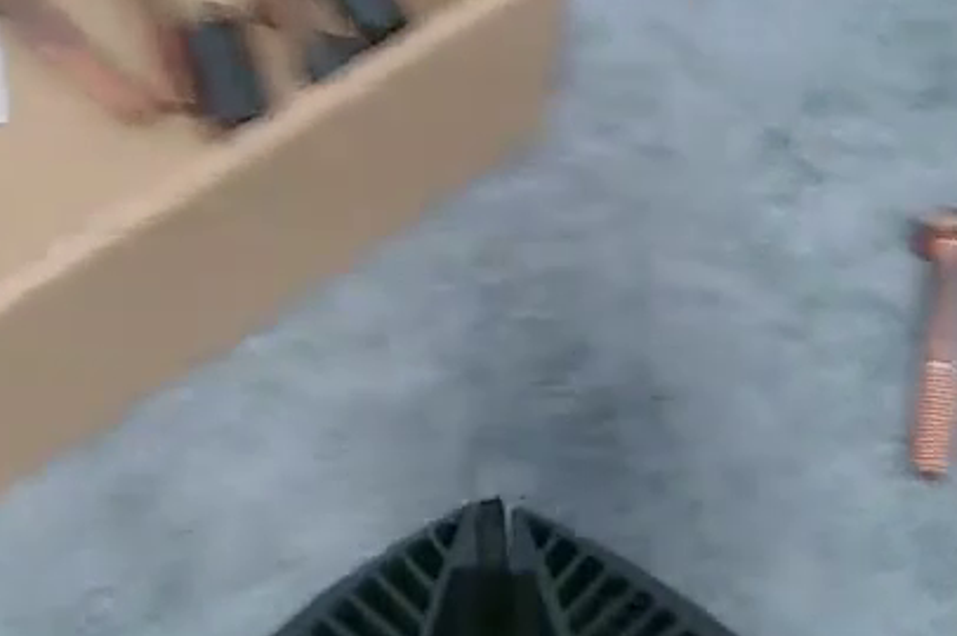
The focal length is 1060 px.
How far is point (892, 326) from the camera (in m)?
0.295
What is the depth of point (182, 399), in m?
0.277
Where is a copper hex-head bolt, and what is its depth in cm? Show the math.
Location: (948, 241)
Edge pixels: (945, 472), (949, 208)
Apparent span = √((949 - 945)² + (472 - 208)²) = 264 px
Real span ≈ 7.3 cm
Distance = focal length · real span / apparent span = 1060 · 7.3 / 264 = 29.3 cm
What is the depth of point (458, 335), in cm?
28.8
